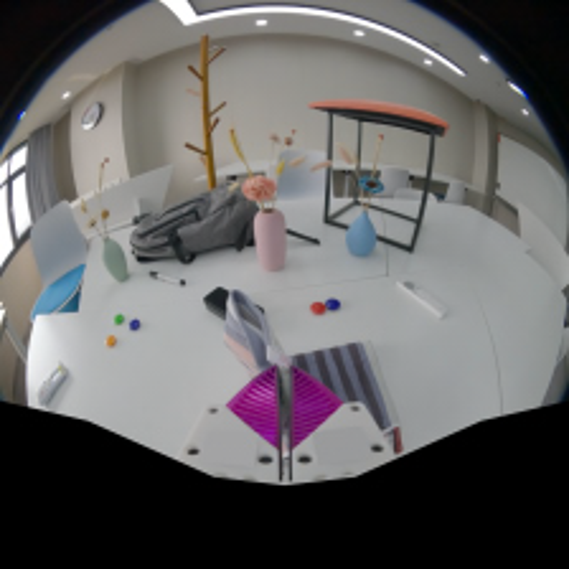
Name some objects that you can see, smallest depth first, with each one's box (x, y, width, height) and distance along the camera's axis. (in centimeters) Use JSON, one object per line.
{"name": "red ball", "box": [310, 302, 15, 13], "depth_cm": 44.1}
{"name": "blue ball", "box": [325, 297, 15, 13], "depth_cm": 44.8}
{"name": "green vase", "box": [102, 236, 28, 46], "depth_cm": 49.5}
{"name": "pink vase", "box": [254, 208, 33, 64], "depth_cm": 50.7}
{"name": "blue vase", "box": [345, 208, 31, 49], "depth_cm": 57.1}
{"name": "gray backpack", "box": [130, 185, 129, 79], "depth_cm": 60.1}
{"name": "wooden coat rack", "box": [185, 36, 41, 155], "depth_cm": 94.5}

